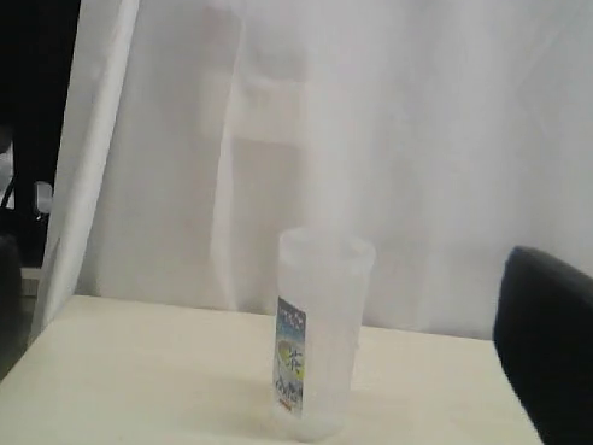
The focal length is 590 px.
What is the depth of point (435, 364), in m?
0.657
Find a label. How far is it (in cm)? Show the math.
Location: (289, 321)
Opposite edges: (288, 410), (290, 304)
Apparent size = √((290 − 288)² + (410 − 304)²) = 106 px
True size ≈ 9.5 cm
Distance from the camera = focal length × true size / apparent size = 590 × 9.5 / 106 = 52.9 cm
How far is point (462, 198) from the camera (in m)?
0.684
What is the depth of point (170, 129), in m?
0.672
